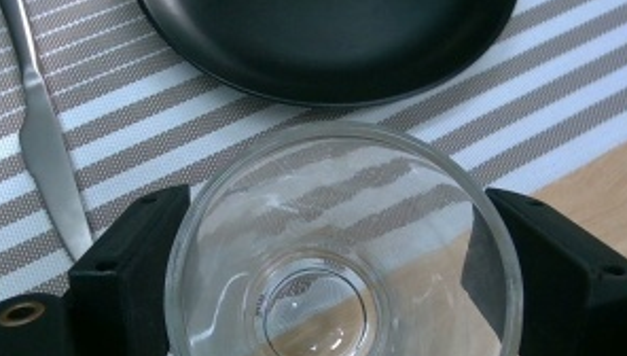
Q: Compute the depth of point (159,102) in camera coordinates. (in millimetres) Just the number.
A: 238
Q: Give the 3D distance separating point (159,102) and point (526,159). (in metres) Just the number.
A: 0.194
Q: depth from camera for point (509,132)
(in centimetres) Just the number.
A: 25.1
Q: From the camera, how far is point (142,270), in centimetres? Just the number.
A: 7.6
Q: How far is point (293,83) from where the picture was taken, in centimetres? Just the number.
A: 23.0
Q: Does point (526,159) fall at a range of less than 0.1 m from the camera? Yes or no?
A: no
